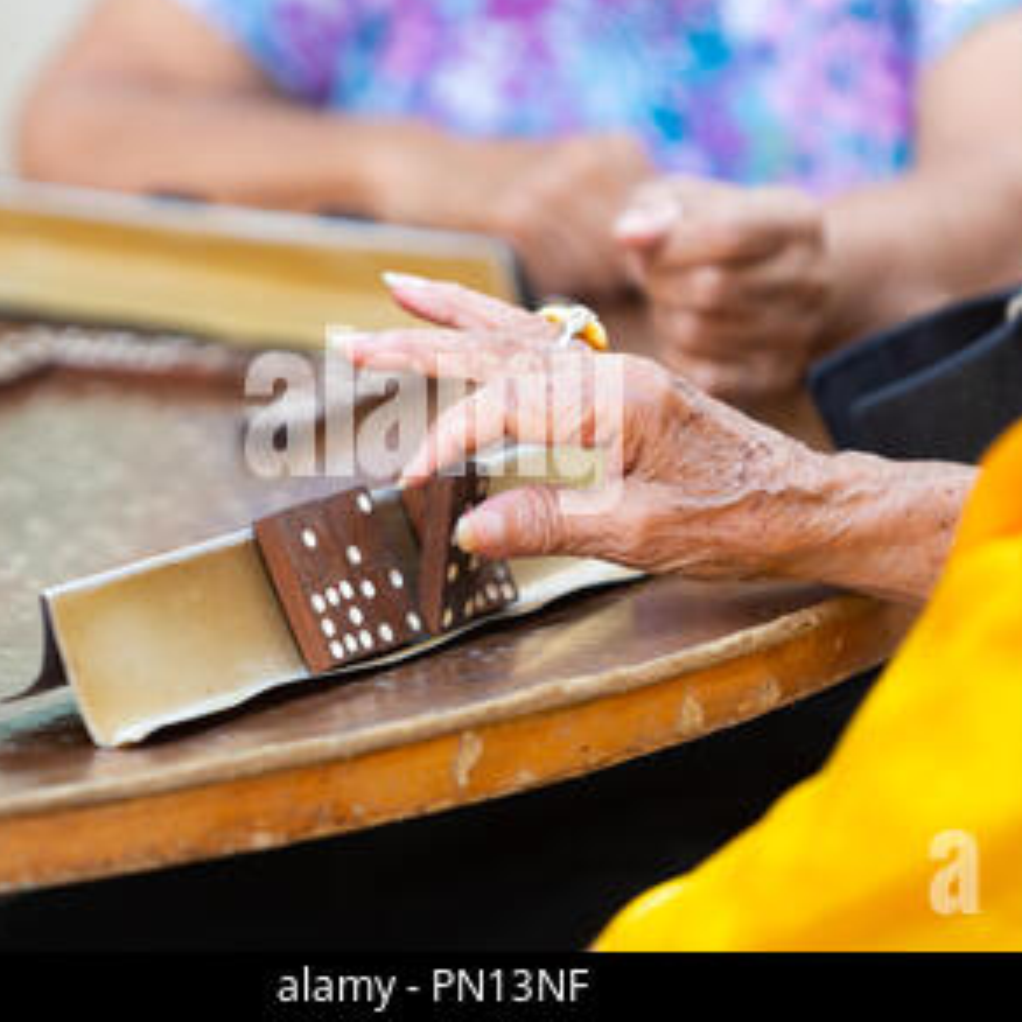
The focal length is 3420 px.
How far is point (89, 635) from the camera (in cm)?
91.9
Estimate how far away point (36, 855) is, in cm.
88.0
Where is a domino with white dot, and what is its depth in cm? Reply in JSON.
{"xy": [341, 582], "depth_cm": 95.6}
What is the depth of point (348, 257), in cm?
130.0
